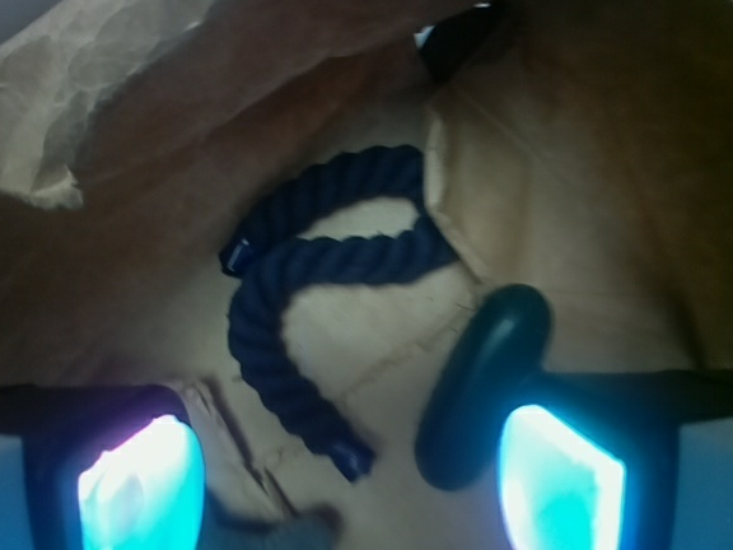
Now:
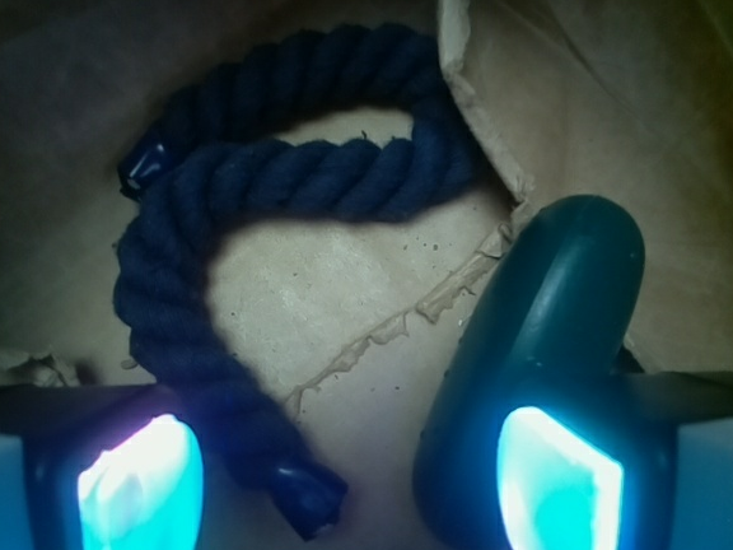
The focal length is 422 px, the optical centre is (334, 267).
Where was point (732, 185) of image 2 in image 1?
[649, 249]
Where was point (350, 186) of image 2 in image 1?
[372, 269]
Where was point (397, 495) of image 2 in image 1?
[406, 456]
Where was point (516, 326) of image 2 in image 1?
[470, 368]
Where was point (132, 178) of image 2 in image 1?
[230, 266]
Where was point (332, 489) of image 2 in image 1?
[366, 455]
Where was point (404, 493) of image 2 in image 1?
[410, 455]
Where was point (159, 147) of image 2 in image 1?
[246, 243]
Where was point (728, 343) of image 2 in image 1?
[631, 363]
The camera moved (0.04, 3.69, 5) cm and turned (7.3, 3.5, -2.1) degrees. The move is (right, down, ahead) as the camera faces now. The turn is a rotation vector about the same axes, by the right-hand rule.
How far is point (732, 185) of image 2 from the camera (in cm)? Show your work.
In image 1: (649, 249)
Lens distortion: too large to triangulate
Depth by eye ≈ 9.7 cm
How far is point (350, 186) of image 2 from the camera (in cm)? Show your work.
In image 1: (372, 269)
Lens distortion: small
Without the rotation = (372, 269) rotated by (-7.3, -3.5, 2.1) degrees = (345, 324)
Disparity in y = 324 − 186 = 138 px
Pixels from centre = 324 − 267 = 57 px
Depth = (focal length × move down − pixels from centre × move ahead) / disparity = (422 × 3.69 − 57 × 5) / 138 = (1557.18 − 285) / 138 = 1272.18 / 138 = 9.2 cm
